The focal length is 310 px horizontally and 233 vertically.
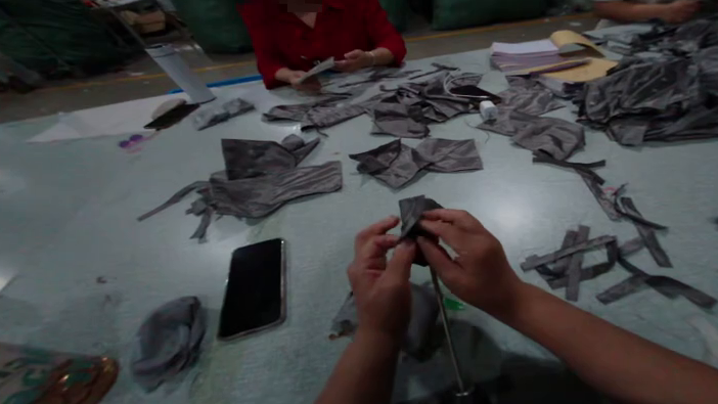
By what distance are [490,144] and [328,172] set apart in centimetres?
34.0

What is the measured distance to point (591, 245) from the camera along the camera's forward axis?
0.385 metres

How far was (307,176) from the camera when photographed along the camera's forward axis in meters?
0.658

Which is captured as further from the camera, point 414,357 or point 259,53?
point 259,53

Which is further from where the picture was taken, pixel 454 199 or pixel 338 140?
pixel 338 140

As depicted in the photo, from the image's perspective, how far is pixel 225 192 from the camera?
62.1 cm

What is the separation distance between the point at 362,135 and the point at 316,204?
260mm

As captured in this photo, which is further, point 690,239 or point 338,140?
point 338,140

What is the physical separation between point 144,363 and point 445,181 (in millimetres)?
486

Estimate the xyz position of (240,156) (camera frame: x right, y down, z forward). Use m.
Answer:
(-0.222, -0.119, 0.658)

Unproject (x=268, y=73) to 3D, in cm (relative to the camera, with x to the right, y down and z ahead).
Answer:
(-29.4, -55.8, 103.7)

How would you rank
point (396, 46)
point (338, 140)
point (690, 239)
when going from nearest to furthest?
point (690, 239) → point (338, 140) → point (396, 46)

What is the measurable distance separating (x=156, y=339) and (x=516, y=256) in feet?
1.506

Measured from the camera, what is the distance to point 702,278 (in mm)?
318

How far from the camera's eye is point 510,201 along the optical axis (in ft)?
1.570

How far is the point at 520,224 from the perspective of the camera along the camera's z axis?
1.457 ft

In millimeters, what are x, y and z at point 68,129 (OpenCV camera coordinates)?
(-969, -343, 1266)

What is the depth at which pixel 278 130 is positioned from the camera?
822 mm

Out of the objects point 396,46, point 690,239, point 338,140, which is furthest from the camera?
point 396,46

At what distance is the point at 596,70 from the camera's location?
0.661 meters

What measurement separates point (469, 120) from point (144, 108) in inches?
44.52

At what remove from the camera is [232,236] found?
594mm

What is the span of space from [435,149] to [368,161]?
141mm
